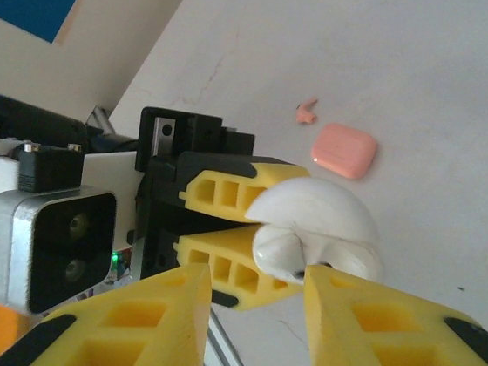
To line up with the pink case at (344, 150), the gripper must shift right.
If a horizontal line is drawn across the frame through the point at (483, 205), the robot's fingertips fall below it.
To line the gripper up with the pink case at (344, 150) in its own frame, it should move 8.2 cm right and 6.5 cm down.
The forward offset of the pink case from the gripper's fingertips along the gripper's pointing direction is 21.8 cm.
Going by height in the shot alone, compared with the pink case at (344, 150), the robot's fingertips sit lower.
